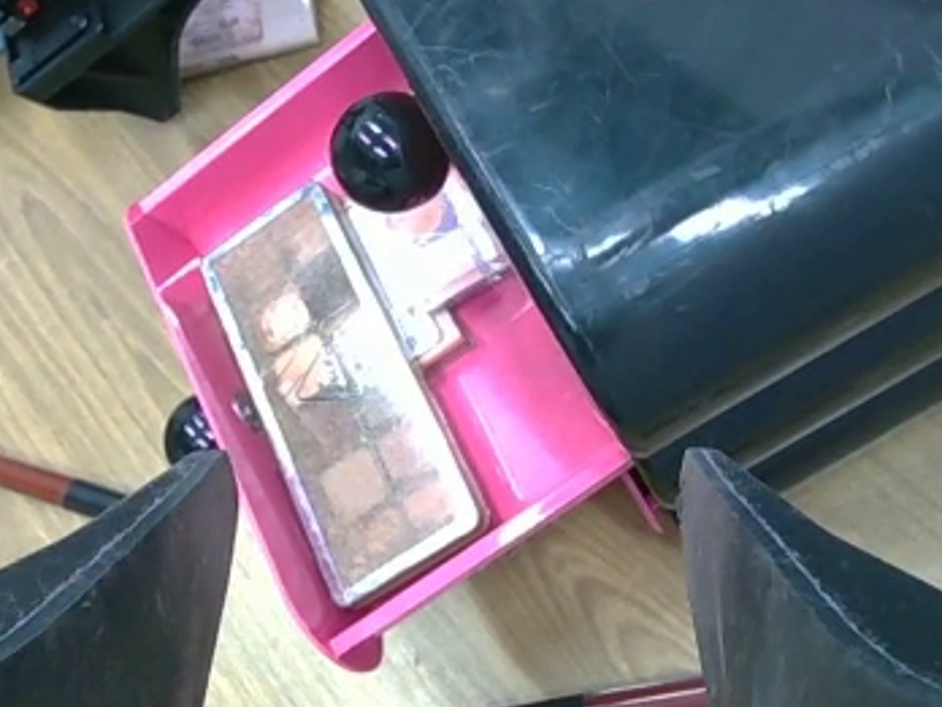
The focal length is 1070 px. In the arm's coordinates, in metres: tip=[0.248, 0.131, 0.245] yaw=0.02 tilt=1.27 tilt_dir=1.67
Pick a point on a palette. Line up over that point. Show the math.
Palette: pixel (385, 499)
Going straight down, the gripper lands at: (658, 649)
Offset right in the image ≈ -0.066 m
Offset up in the image ≈ 0.035 m
Image right, in the arm's axes = (cos(yaw), sin(yaw)) = (cos(0.02), sin(0.02)) = (1.000, 0.020)
Image up, in the arm's axes = (-sin(yaw), cos(yaw)) = (-0.020, 1.000)
Move = offset right · image right + offset up · image up = -0.066 · (1.000, 0.020) + 0.035 · (-0.020, 1.000) = (-0.067, 0.034) m
Goal = tip + move = (0.248, 0.131) + (-0.067, 0.034) = (0.181, 0.165) m
Distance to move = √((-0.067)² + 0.034²) = 0.075 m
Lined up to begin with (within 0.02 m)? 0.075 ≥ 0.02, so no
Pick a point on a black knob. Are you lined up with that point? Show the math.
Black knob: pixel (391, 161)
Going straight down, the gripper lands at: (658, 649)
Offset right in the image ≈ -0.039 m
Offset up in the image ≈ 0.100 m
Image right, in the arm's axes = (cos(yaw), sin(yaw)) = (cos(0.02), sin(0.02)) = (1.000, 0.020)
Image up, in the arm's axes = (-sin(yaw), cos(yaw)) = (-0.020, 1.000)
Move = offset right · image right + offset up · image up = -0.039 · (1.000, 0.020) + 0.100 · (-0.020, 1.000) = (-0.041, 0.099) m
Goal = tip + move = (0.248, 0.131) + (-0.041, 0.099) = (0.207, 0.230) m
Distance to move = √((-0.041)² + 0.099²) = 0.107 m
Lined up (within 0.02 m)? 0.107 ≥ 0.02, so no
